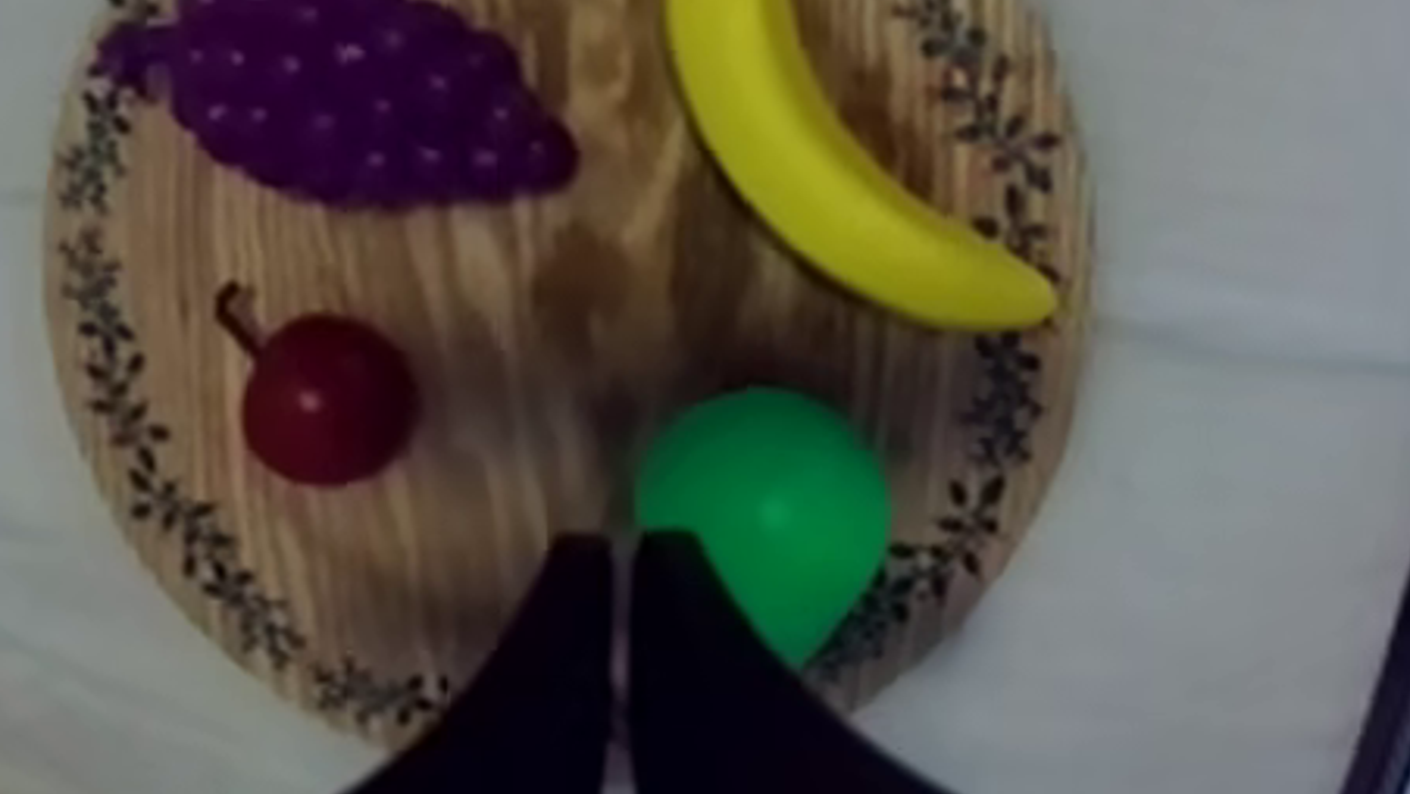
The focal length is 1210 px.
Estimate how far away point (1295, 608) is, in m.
0.345
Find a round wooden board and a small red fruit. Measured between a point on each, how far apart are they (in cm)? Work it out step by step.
Round wooden board: at (592, 301), depth ≈ 36.9 cm
Small red fruit: at (329, 401), depth ≈ 33.9 cm
Offset across the image ≈ 8.0 cm
Depth offset = 36.9 - 33.9 = 3.0 cm
Distance = √(offset across the image² + depth offset²) = √(8.0² + 3.0²) = 8.5 cm
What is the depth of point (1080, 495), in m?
0.353
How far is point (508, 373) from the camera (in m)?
0.376
